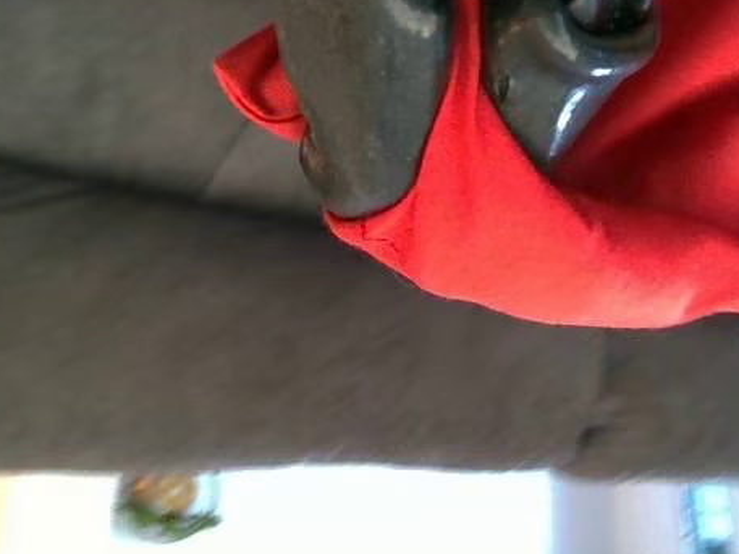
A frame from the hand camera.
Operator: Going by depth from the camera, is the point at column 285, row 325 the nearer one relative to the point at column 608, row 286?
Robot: No.
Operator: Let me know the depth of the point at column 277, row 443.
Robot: 20.6 in.
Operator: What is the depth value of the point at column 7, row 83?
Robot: 17.8 in.
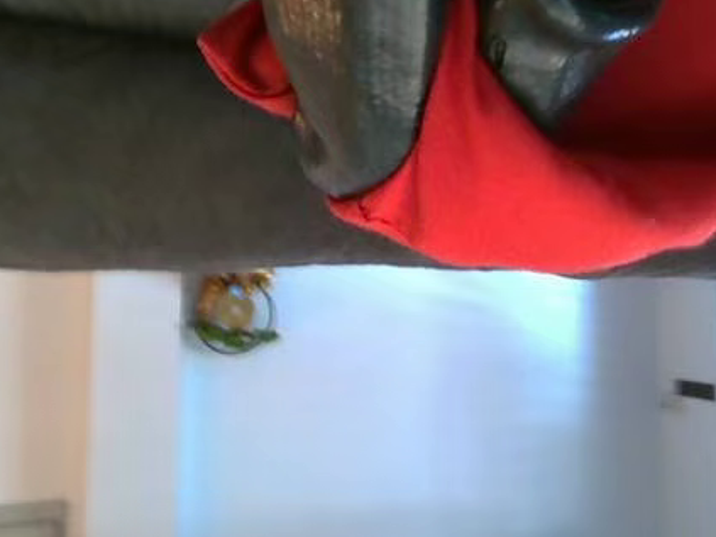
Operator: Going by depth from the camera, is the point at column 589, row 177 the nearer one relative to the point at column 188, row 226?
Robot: Yes.
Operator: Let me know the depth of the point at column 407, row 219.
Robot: 2.7 in.
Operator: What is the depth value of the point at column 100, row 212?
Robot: 25.5 in.
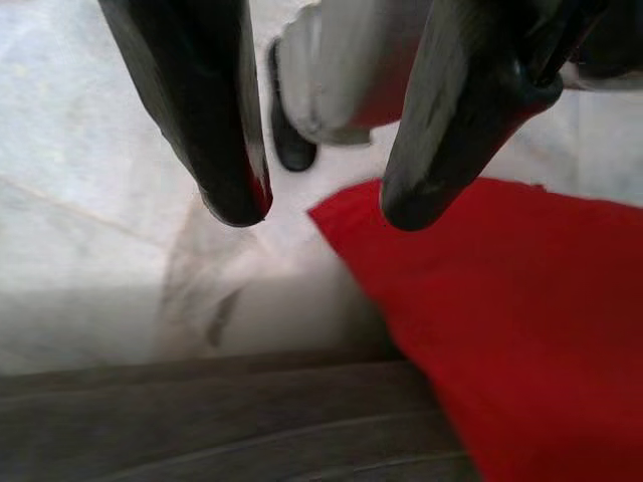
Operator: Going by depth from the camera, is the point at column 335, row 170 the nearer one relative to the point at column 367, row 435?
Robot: No.
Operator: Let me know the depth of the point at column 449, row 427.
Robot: 11.5 in.
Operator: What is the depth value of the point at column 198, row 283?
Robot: 24.8 in.
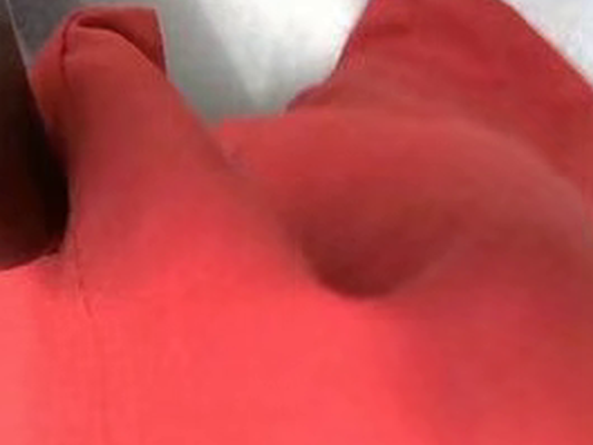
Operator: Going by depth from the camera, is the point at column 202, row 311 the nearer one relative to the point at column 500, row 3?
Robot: Yes.
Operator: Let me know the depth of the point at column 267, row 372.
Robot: 3.2 in.
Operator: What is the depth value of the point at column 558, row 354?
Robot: 3.5 in.
